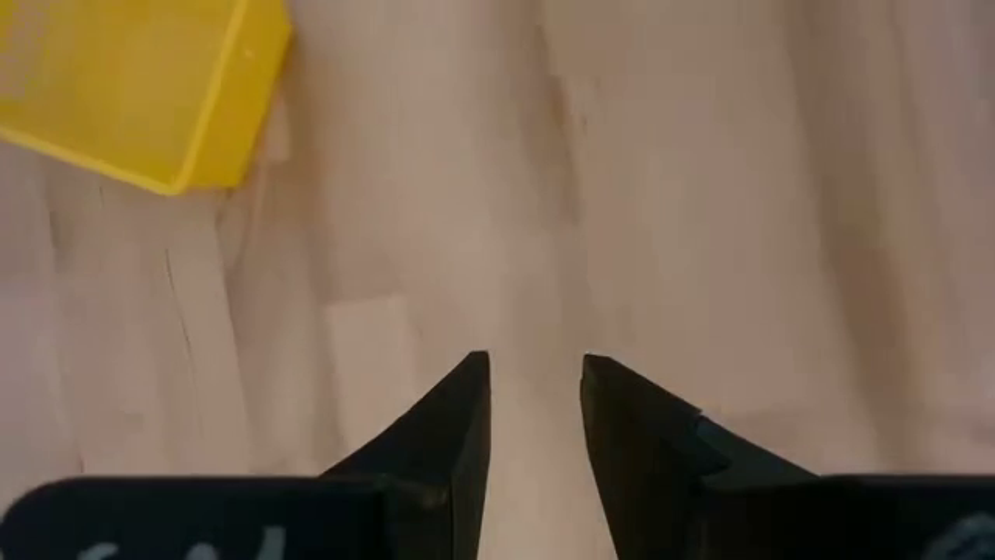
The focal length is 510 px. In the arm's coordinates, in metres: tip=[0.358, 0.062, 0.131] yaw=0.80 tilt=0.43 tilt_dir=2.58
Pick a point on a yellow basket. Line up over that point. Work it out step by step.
Yellow basket: pixel (140, 77)
Going straight down, the gripper lands at: (541, 337)
Offset right in the picture ~ -0.209 m
Offset up in the picture ~ 0.135 m
Picture right, in the arm's axes = (cos(yaw), sin(yaw)) = (cos(0.80), sin(0.80)) = (0.697, 0.717)
Picture up, in the arm's axes = (-sin(yaw), cos(yaw)) = (-0.717, 0.697)
Move = offset right * picture right + offset up * picture up = -0.209 * (0.697, 0.717) + 0.135 * (-0.717, 0.697) = (-0.242, -0.056) m
Target = tip + move = (0.358, 0.062) + (-0.242, -0.056) = (0.116, 0.006) m
Distance to move = sqrt((-0.242)**2 + (-0.056)**2) = 0.248 m
Lined up before the move (within 0.02 m)? 0.248 >= 0.02, so no
